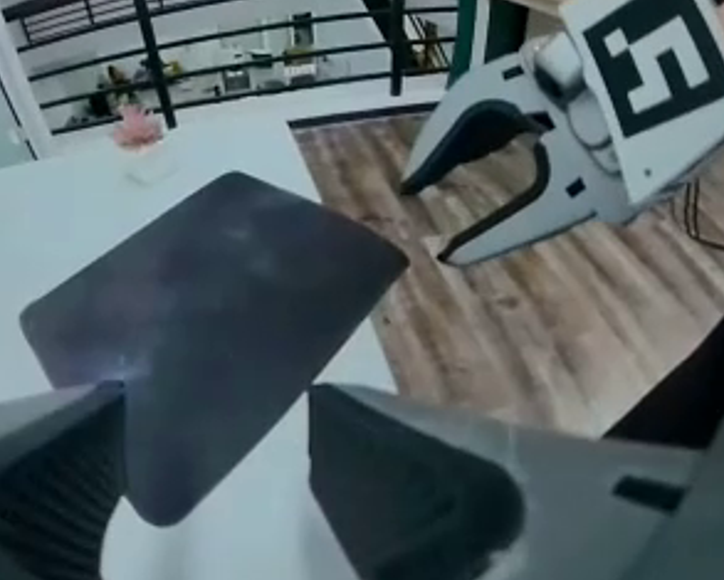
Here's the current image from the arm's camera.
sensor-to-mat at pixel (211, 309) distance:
0.251 metres
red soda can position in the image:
not visible
